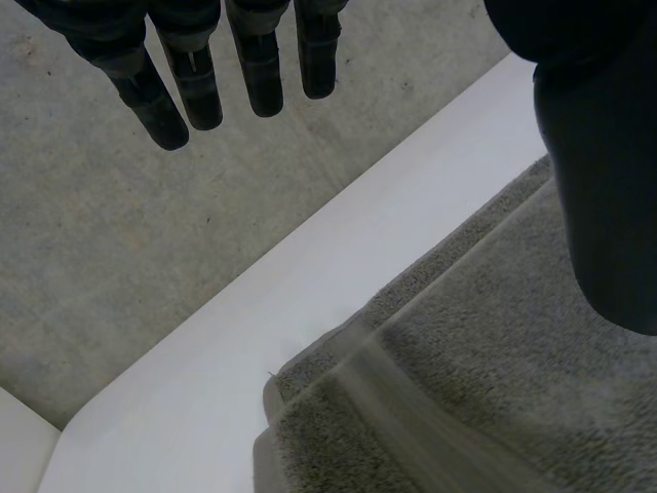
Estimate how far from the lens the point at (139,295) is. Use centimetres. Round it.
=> Approximately 60cm.
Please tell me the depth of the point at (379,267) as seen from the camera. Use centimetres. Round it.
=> Looks like 40cm.
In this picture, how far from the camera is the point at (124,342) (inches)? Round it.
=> 23in or so.
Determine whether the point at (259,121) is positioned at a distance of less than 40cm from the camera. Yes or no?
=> no
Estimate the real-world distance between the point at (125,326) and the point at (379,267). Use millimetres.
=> About 412mm apart.
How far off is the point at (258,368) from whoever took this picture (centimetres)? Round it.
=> It's roughly 39cm from the lens.
